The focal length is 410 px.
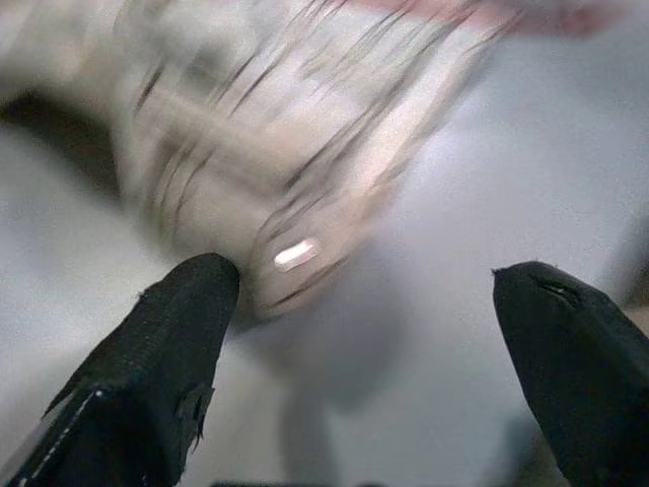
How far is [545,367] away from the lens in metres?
0.08

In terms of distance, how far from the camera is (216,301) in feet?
0.28

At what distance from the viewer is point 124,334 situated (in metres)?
0.06

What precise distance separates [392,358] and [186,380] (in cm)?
9.5

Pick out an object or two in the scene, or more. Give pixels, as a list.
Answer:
- waistband (304, 174)

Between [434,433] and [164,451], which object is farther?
[434,433]

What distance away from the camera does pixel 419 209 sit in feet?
0.61

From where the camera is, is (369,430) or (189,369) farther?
(369,430)

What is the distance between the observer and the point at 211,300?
0.08 m

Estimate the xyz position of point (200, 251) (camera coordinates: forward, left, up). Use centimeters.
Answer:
(12.2, 3.8, -0.2)

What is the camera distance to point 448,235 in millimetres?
183

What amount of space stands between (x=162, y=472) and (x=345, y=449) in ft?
0.28

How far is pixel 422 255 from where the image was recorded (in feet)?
0.57

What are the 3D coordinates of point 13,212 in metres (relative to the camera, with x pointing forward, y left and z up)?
(0.158, 0.121, 0.012)

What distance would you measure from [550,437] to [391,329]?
0.256 ft

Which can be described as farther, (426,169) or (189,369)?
(426,169)

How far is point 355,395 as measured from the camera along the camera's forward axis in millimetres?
145

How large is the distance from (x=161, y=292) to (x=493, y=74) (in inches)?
9.41
